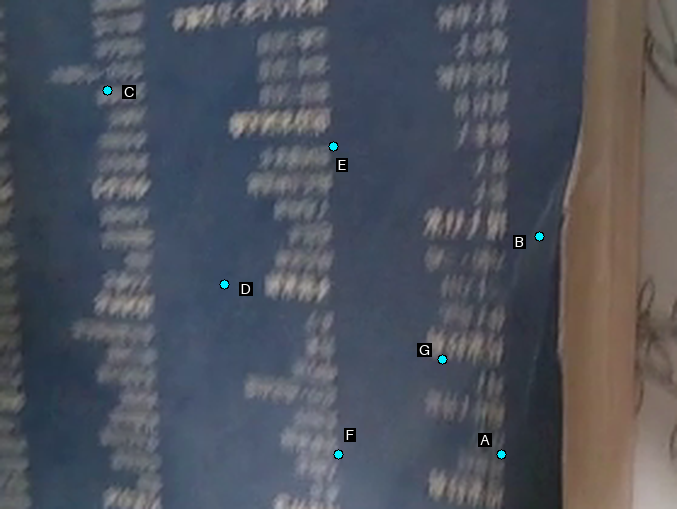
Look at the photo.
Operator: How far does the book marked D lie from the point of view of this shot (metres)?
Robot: 0.129
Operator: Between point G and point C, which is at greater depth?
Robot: point C
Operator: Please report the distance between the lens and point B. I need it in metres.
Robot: 0.102
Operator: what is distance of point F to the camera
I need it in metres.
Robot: 0.120
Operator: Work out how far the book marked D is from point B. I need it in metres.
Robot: 0.046
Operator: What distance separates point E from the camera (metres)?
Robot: 0.117
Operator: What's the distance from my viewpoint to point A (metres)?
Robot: 0.107
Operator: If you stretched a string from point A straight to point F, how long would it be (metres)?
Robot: 0.023
